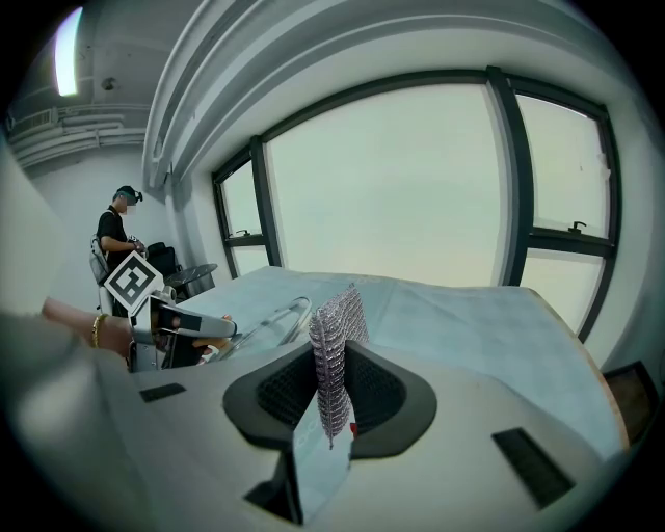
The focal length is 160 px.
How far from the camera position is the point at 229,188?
149.6 centimetres

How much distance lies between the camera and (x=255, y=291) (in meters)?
0.64

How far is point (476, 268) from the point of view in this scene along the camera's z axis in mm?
669

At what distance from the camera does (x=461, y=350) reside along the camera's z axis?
23.9cm

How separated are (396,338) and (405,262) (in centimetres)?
65.2

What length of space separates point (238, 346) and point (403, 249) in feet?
2.89

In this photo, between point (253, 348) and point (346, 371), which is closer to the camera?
point (346, 371)

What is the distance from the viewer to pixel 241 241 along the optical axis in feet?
5.26

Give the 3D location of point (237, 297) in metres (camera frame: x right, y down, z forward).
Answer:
(-0.396, 0.135, 0.593)

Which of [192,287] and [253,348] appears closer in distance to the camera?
[253,348]

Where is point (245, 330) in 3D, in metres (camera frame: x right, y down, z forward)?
(-0.241, 0.183, 0.388)

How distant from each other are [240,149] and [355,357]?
1814mm

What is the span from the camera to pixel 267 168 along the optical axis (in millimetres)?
1150

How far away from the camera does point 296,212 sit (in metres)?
1.17

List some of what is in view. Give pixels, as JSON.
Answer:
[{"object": "silvery mesh scourer", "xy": [336, 349]}]

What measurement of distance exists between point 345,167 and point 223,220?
163.0cm

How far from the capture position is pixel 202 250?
1.57m
